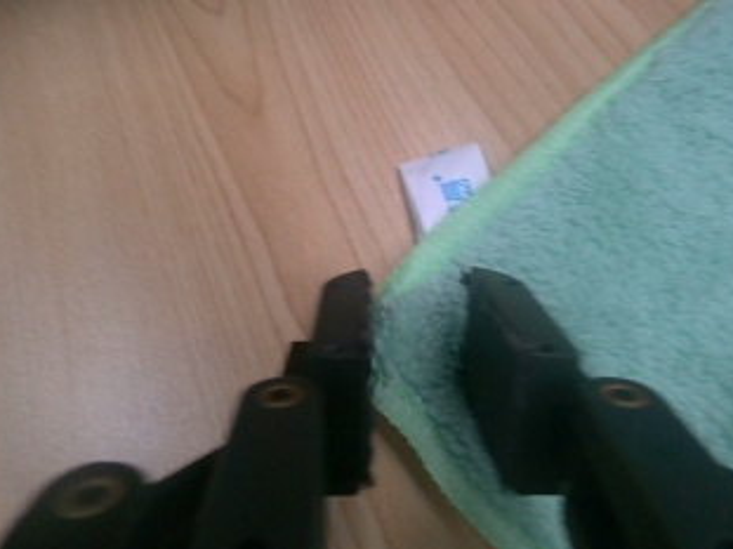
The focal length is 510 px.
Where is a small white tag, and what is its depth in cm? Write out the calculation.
Location: (446, 175)
Endpoints: (408, 202), (488, 175)
Span in pixels = sqrt((488 - 408)^2 + (202 - 175)^2) = 84 px
Physical span: about 2.2 cm
Depth = focal length * physical span / span in pixels = 510 * 2.2 / 84 = 13.4 cm
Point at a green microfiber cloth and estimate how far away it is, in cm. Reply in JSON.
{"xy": [677, 217], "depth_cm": 10.2}
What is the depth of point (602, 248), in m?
0.100
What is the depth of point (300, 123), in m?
0.138
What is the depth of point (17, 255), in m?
0.128
